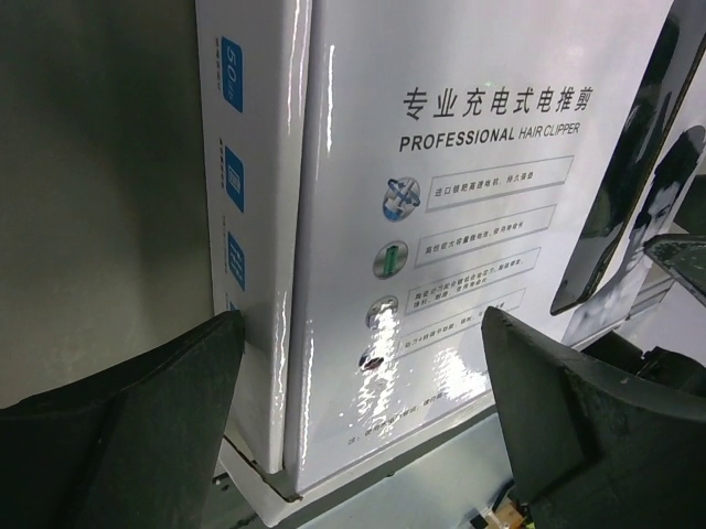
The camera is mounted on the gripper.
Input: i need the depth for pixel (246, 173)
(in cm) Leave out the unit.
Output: 11.5
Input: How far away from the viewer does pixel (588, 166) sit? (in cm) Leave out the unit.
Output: 17.5
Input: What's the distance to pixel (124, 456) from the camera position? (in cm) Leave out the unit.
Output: 7.5
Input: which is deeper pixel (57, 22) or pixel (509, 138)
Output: pixel (509, 138)
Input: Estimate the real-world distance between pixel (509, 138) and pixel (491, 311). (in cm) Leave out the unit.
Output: 5.6
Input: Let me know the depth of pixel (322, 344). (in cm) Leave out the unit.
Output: 13.4
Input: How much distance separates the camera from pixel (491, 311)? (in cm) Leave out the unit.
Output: 14.0
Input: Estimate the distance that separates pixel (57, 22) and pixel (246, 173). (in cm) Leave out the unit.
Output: 5.9
